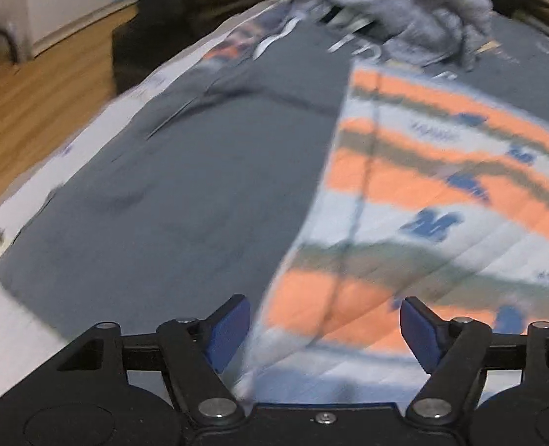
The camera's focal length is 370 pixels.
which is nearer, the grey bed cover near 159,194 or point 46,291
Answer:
point 46,291
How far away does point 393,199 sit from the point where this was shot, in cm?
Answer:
29.7 centimeters
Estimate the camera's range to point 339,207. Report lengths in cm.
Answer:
28.6 centimeters
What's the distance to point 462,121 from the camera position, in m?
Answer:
0.404 meters
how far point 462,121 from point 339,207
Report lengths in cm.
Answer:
24.6 centimeters
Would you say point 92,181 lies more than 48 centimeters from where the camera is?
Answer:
no
